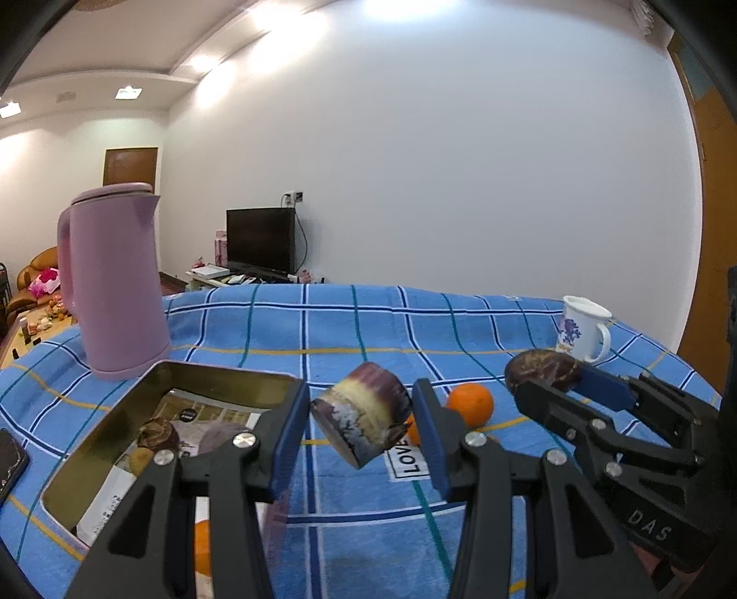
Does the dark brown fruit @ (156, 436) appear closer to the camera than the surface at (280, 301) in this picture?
Yes.
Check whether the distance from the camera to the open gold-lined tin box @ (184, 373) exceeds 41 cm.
No.
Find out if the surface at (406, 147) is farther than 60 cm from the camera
Yes.
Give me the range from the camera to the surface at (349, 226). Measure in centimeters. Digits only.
164
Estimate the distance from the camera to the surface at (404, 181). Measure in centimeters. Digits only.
140
